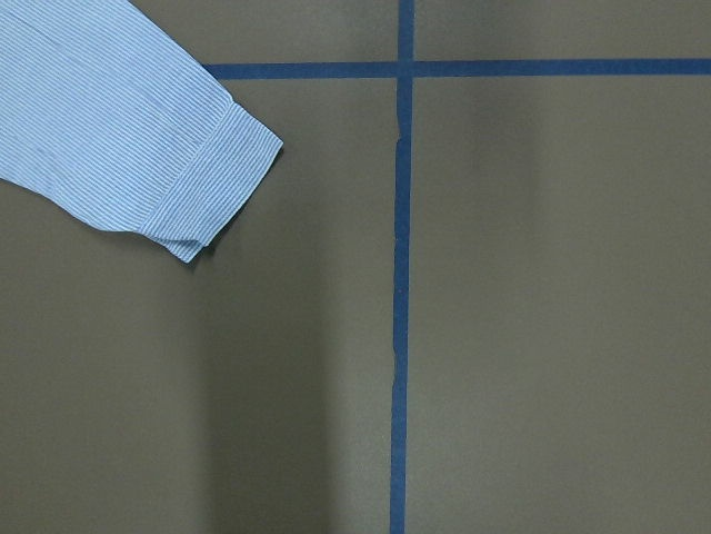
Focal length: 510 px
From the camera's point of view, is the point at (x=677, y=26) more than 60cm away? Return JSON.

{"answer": false}

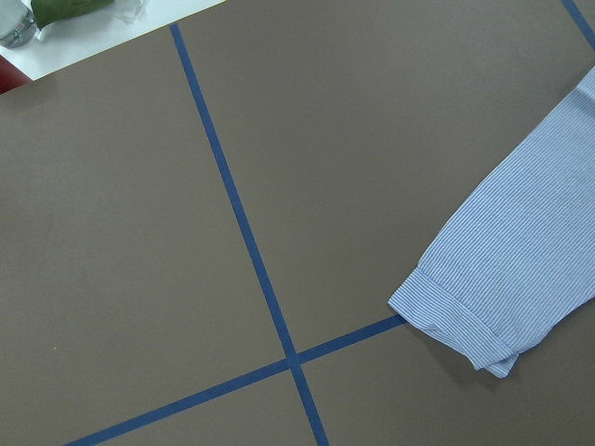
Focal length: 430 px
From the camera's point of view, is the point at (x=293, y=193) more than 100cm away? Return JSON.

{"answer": false}

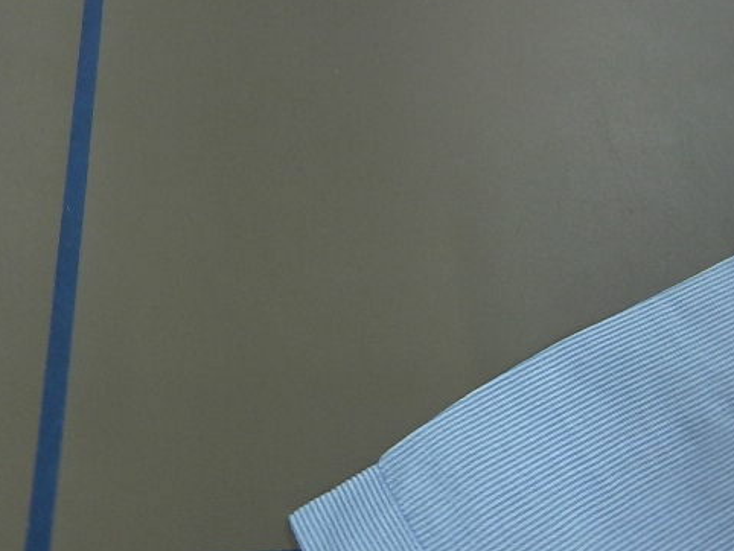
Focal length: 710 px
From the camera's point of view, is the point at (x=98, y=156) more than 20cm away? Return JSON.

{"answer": true}

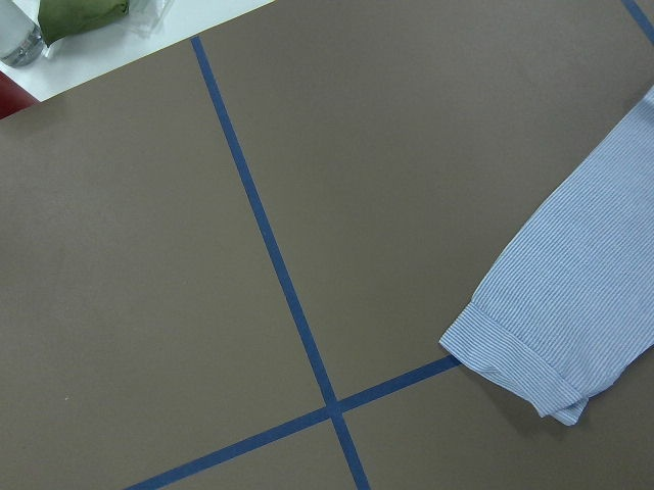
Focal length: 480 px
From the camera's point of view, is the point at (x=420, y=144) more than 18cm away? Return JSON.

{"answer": true}

